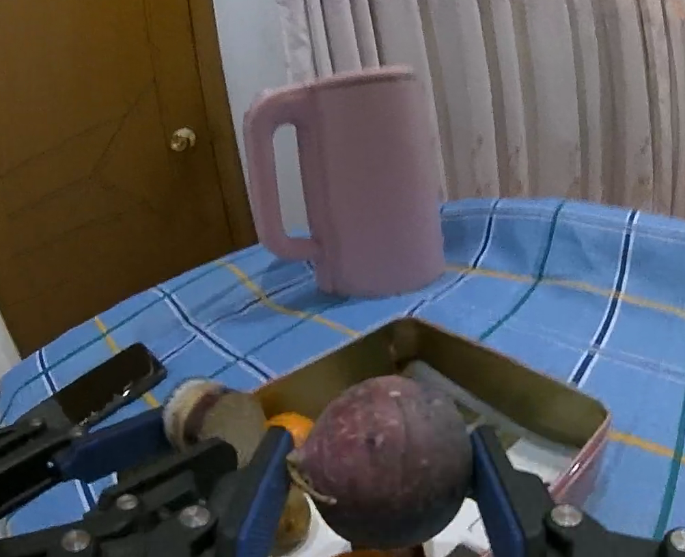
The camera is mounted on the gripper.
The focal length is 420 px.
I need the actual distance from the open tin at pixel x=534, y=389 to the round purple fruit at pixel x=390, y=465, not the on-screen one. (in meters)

approximately 0.131 meters

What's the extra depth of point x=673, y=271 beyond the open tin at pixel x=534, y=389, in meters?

approximately 0.090 meters

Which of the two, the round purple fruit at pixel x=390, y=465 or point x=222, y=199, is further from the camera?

point x=222, y=199

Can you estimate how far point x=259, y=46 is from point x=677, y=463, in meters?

approximately 1.052 meters

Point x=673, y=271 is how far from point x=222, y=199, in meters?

approximately 1.000 meters

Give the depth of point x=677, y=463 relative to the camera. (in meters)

approximately 0.148 meters

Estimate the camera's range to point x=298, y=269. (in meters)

approximately 0.479 meters

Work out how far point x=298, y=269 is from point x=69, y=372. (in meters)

approximately 0.276 meters

